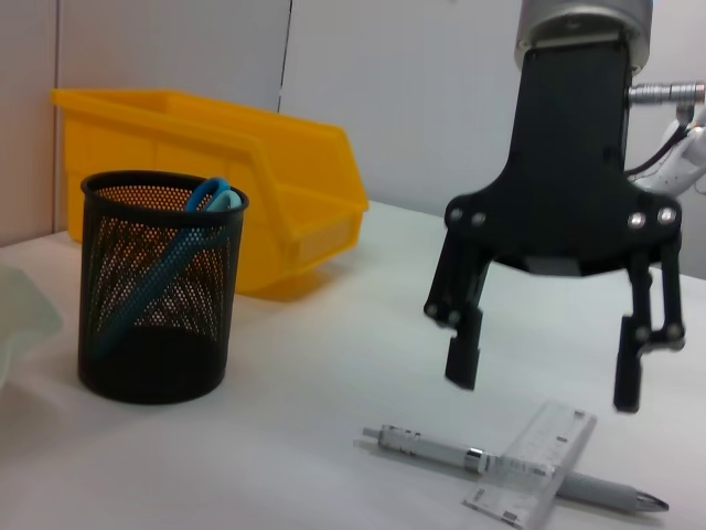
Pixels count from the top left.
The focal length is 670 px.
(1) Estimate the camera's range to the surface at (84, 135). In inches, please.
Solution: ~20.1 in
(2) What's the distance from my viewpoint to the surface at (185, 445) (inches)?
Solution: ~12.6 in
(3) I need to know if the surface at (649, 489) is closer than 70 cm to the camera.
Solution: yes
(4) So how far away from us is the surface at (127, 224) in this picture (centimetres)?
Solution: ~31.3 cm
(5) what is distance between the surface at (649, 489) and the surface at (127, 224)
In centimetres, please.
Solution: ~29.1 cm
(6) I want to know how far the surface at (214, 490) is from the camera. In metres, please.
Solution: ~0.293 m
